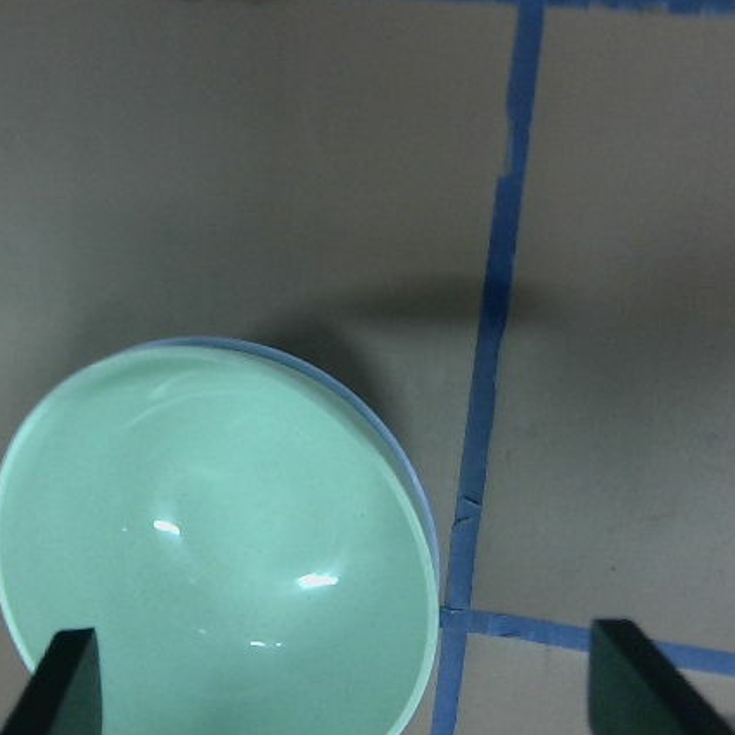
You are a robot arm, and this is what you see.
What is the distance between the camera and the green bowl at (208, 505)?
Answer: approximately 0.326 meters
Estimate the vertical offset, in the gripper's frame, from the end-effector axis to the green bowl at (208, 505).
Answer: down by 0.023 meters
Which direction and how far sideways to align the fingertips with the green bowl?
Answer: left by 0.041 meters
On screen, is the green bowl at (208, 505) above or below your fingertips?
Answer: above
